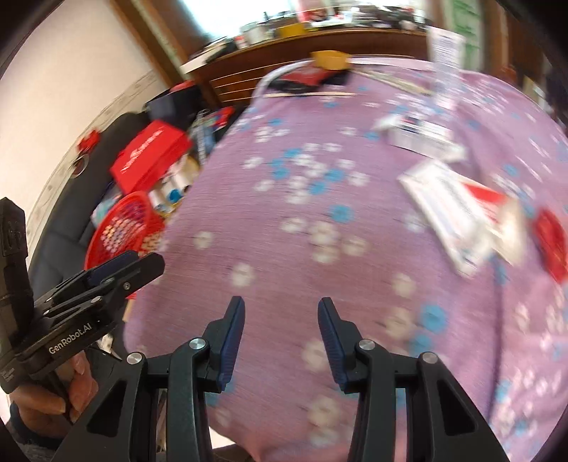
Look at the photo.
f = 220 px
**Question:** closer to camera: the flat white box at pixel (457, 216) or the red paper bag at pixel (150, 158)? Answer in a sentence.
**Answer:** Looking at the flat white box at pixel (457, 216) and the red paper bag at pixel (150, 158), what sits nearer the lens is the flat white box.

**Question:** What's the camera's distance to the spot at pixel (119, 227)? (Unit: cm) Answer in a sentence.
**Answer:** The estimated depth of the spot at pixel (119, 227) from the camera is 37.8 cm.

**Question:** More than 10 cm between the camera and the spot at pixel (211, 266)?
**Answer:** Yes

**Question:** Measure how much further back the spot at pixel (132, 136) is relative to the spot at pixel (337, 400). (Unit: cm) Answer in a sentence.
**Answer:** The camera's distance to the spot at pixel (132, 136) is greater than its distance to the spot at pixel (337, 400) by 77.1 cm.

